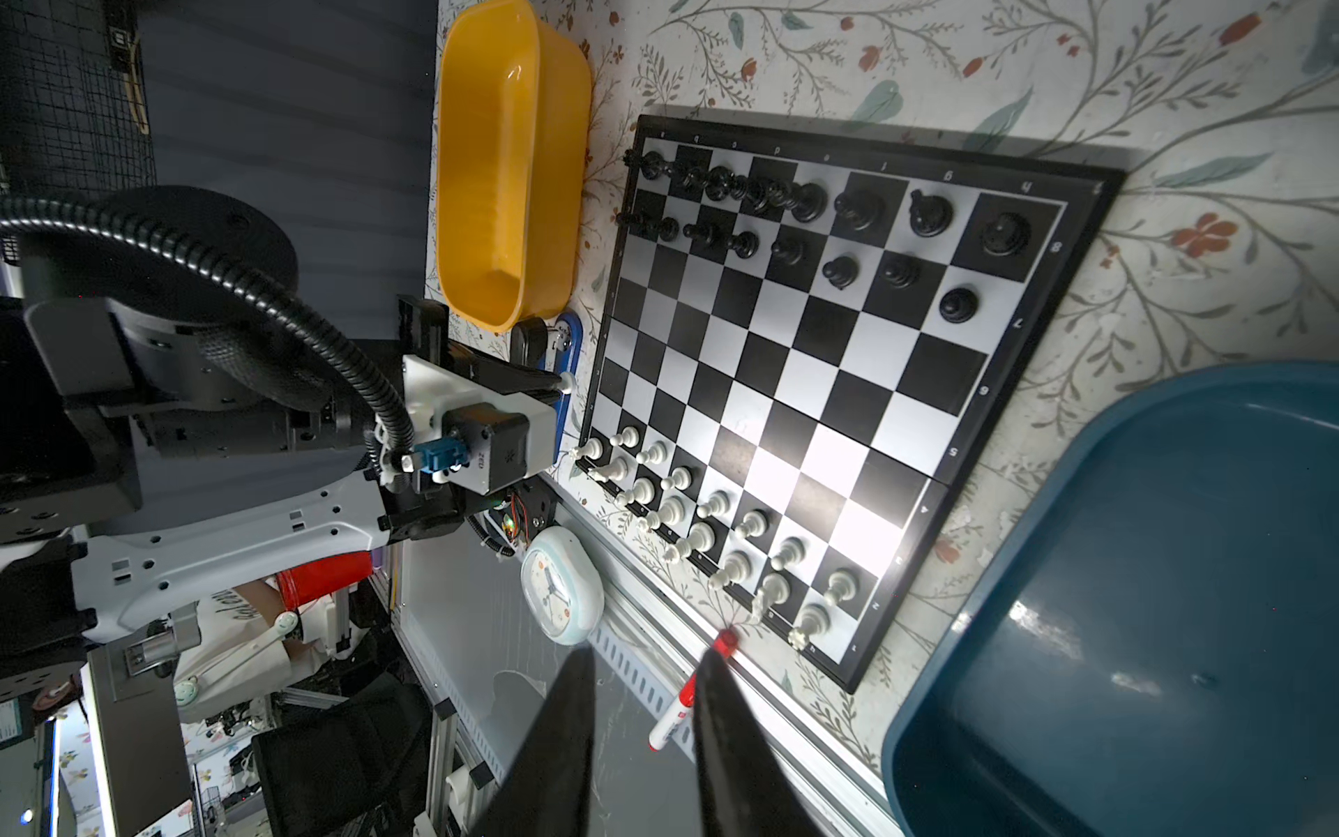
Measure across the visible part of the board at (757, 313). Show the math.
Actual size ≈ 27.7 cm
Edges: (617, 239), (988, 434)
Apparent size = √((988 - 617)² + (434 - 239)²) = 419 px
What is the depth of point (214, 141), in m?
0.507
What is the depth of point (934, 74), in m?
0.237
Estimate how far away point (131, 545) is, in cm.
35.7
